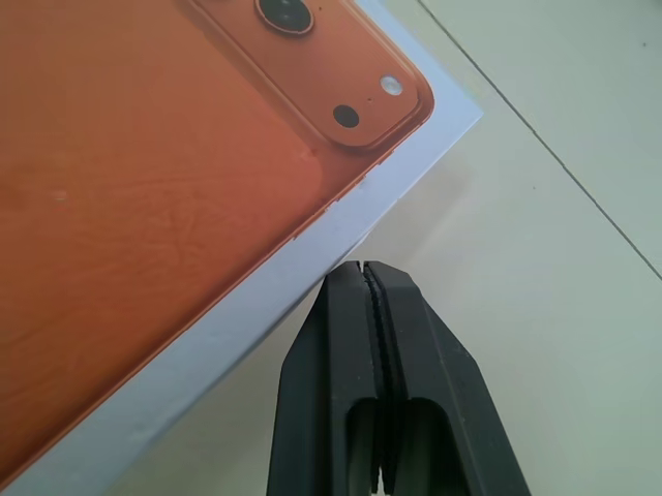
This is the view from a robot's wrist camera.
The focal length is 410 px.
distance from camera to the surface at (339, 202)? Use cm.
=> ~9.4 cm.
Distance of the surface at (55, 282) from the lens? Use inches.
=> ~3.0 in.
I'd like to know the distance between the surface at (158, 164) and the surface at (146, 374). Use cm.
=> ~4.4 cm.
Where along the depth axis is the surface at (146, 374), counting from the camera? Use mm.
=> ~71 mm.
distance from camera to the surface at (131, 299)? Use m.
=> ~0.077 m.
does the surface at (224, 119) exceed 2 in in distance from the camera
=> Yes.
